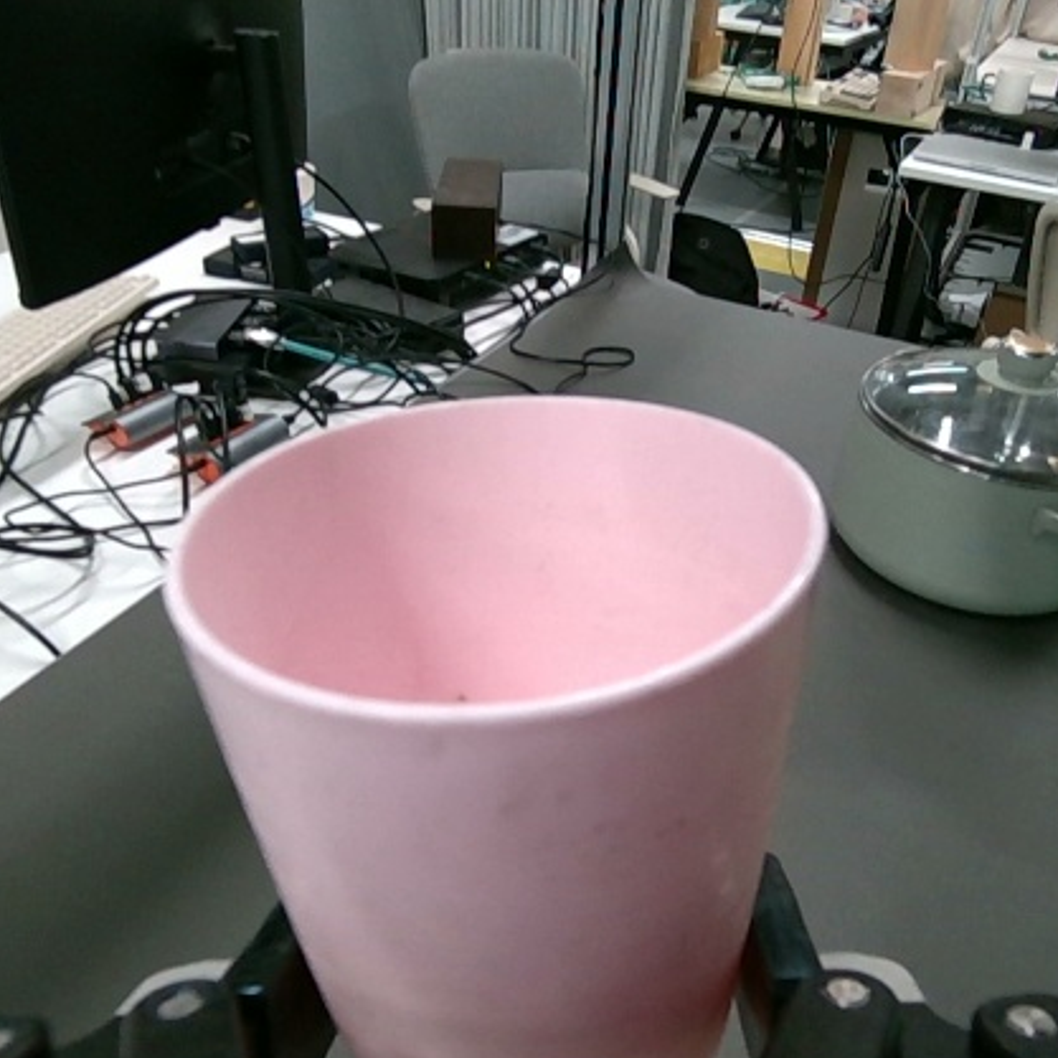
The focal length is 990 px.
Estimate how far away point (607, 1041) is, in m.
0.11
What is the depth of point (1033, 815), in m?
0.63
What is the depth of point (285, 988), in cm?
13.0
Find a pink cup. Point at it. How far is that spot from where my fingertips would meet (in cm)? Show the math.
Where the fingertips would meet: at (545, 945), depth ~ 16.4 cm
Pink cup: at (511, 719), depth ~ 8.0 cm
Forward = object depth - fingertip depth = 8.0 - 16.4 = -8.4 cm
Right of the fingertips ~ 0.3 cm
Down from the fingertips ~ -5.0 cm
Total distance = sqrt(forward**2 + right**2 + down**2) = sqrt((-8.4)**2 + 0.3**2 + (-5.0)**2) = 9.8 cm
